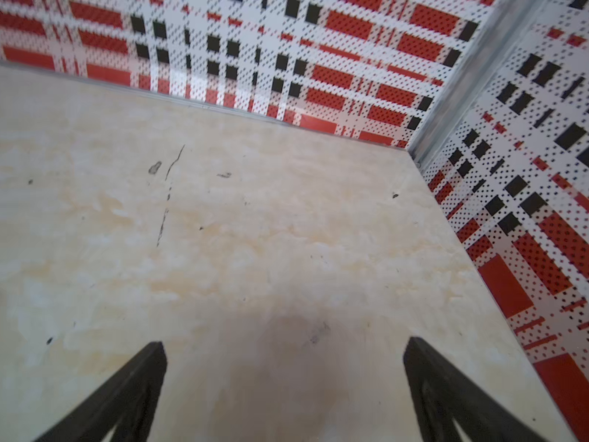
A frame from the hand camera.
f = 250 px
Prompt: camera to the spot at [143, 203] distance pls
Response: 236 millimetres

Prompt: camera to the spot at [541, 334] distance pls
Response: 291 millimetres

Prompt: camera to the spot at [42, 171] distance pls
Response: 228 millimetres

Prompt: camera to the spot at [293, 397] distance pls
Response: 171 millimetres

